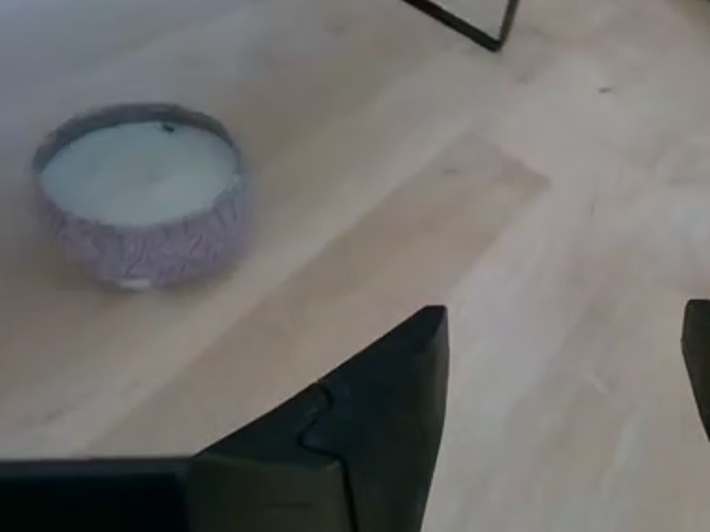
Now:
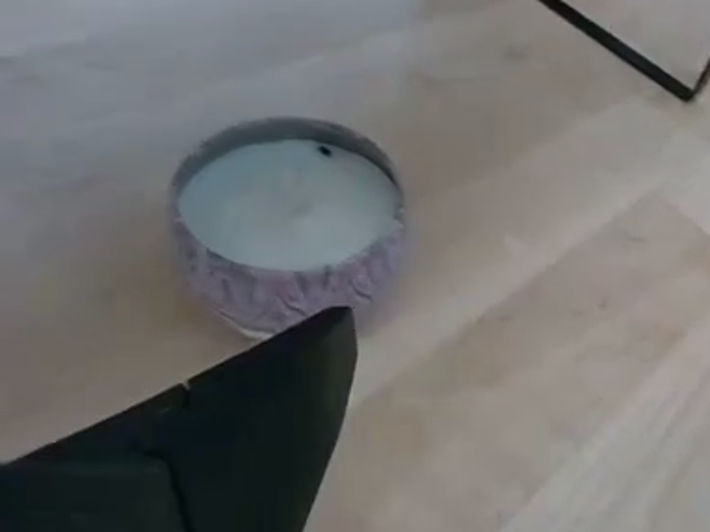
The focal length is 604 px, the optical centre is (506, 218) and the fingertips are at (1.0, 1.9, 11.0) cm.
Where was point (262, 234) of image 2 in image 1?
[122, 200]
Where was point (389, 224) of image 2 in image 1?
[232, 178]
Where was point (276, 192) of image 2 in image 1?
[128, 167]
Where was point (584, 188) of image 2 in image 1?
[407, 134]
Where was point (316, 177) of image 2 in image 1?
[163, 151]
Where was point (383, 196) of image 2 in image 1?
[225, 158]
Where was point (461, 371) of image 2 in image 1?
[312, 290]
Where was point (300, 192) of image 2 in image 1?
[150, 164]
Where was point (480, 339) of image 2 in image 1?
[325, 264]
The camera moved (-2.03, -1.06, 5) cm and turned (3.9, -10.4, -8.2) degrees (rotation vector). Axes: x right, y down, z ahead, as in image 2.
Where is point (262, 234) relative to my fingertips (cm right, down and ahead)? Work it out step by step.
In image 1: (122, 200)
Lens distortion: small, but the parallax is too slight for a reliable depth
Depth by eye ≈ 14.7 cm
Right of the camera = (x - centre x) * depth / focal length = (262 - 506) * 14.7 / 604 = -5.9 cm
Down from the camera = (y - centre y) * depth / focal length = (234 - 218) * 14.7 / 604 = 0.4 cm
Offset = (right, down, depth) - fingertips = (-5.9, 0.4, 14.7) - (1.0, 1.9, 11.0) = (-6.9, -1.5, 3.7) cm
Between the fingers? no
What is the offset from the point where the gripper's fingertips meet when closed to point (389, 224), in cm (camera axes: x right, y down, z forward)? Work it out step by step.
In image 1: (232, 178)
Lens distortion: small
With the camera's turn undone = (232, 178) rotated by (-3.9, 10.4, 8.2) degrees = (361, 192)
Disparity in y = 192 - 224 = -32 px
Pixels from centre = 192 - 218 = -26 px
Depth = (focal length * move down - pixels from centre * move ahead) / disparity = (604 * (-1.06) - (-26) * 5) / (-32) = (-640.24 - (-130)) / (-32) = -510.24 / (-32) = 15.9 cm
Right of the camera = (x - centre x) * depth / focal length = (389 - 506) * 15.9 / 604 = -3.1 cm
Down from the camera = (y - centre y) * depth / focal length = (224 - 218) * 15.9 / 604 = 0.2 cm
Offset = (right, down, depth) - fingertips = (-3.1, 0.2, 15.9) - (1.0, 1.9, 11.0) = (-4.1, -1.7, 4.9) cm
Between the fingers? no
